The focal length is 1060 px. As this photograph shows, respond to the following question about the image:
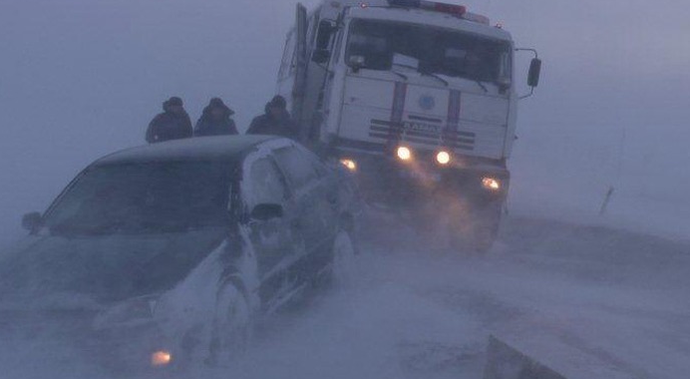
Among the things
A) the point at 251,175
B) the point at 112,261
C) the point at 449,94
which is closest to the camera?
the point at 112,261

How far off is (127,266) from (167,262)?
26 centimetres

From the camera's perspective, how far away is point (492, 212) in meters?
13.2

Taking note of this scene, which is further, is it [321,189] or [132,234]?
[321,189]

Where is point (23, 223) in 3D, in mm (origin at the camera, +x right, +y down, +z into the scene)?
(-2464, 263, 8200)

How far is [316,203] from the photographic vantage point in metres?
9.33

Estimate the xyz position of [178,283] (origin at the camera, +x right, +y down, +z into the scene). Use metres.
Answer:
(-1.03, 0.59, 6.65)

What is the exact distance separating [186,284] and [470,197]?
278 inches

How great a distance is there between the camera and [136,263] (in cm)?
693

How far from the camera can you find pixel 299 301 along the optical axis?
28.1 ft

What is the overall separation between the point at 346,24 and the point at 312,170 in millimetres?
3901

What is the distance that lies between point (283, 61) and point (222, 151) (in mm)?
10366

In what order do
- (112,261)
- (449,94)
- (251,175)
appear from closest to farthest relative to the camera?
(112,261) → (251,175) → (449,94)

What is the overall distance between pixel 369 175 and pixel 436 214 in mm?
1060

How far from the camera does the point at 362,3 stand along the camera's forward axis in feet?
47.4

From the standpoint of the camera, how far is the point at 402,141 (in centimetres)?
1308

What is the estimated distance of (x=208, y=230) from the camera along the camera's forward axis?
7.48 m

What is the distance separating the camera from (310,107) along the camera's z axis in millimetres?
14896

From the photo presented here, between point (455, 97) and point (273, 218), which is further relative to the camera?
point (455, 97)

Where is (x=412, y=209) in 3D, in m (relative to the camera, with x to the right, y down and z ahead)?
(0.85, 0.26, 13.47)

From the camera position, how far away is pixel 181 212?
7815 mm

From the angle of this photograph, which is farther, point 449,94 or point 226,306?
point 449,94

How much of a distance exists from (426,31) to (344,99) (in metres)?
1.46
